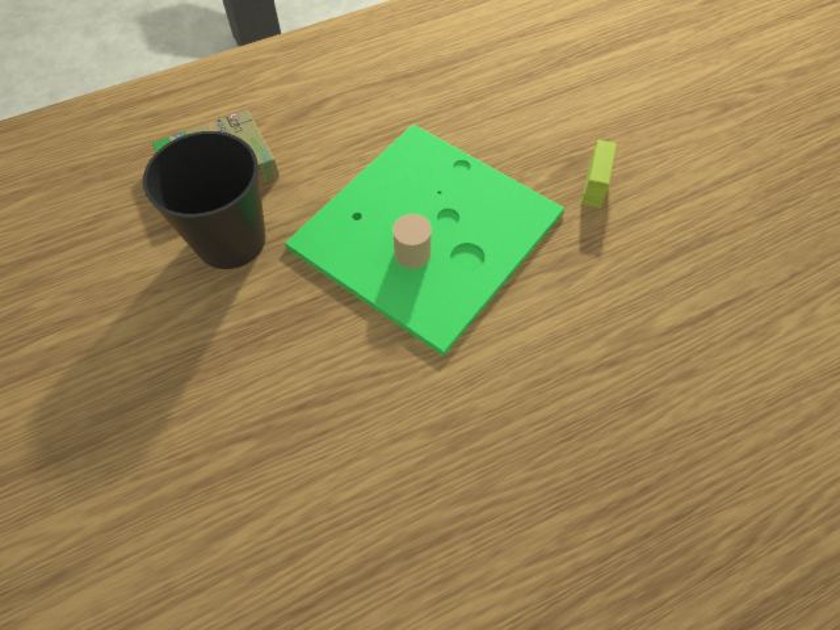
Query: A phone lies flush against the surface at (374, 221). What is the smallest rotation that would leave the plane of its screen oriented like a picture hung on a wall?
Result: 90 deg
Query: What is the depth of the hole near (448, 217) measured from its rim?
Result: 4 millimetres
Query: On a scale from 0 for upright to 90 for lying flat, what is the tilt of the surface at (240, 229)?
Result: 9 deg
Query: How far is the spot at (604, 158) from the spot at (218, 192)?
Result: 347 millimetres
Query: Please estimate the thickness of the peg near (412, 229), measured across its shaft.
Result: 32 millimetres
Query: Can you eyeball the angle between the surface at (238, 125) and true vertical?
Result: 90 deg
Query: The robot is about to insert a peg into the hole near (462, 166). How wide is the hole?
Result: 16 millimetres
